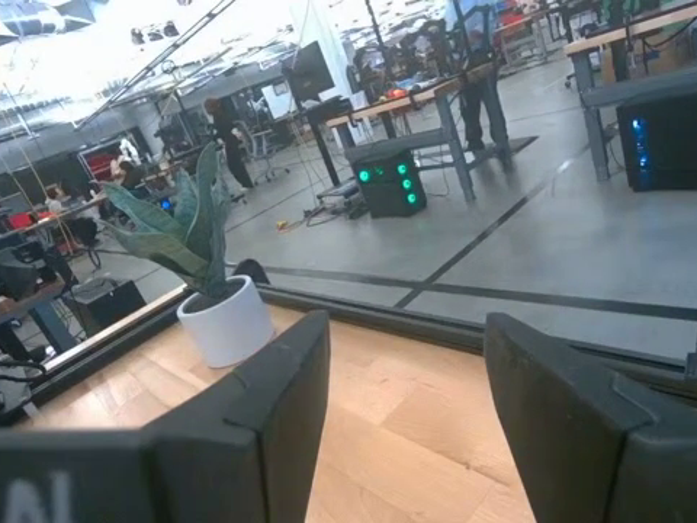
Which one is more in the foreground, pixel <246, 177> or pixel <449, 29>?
Comparing pixel <246, 177> and pixel <449, 29>, the smaller distance from the camera belongs to pixel <449, 29>.
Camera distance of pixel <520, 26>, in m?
Along the camera's viewing axis, pixel <520, 26> is 3.87 metres out.
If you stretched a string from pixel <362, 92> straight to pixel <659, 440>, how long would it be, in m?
distance from pixel <362, 92> to pixel <659, 440> is roughly 3.84 metres
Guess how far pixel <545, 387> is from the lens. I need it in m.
The z-distance from the camera to pixel <545, 387> is 0.08 metres.
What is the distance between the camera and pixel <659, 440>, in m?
The distance between the lens and pixel <659, 440> is 0.05 metres.
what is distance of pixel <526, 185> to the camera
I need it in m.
From the lens, pixel <526, 185> is about 3.25 metres away.
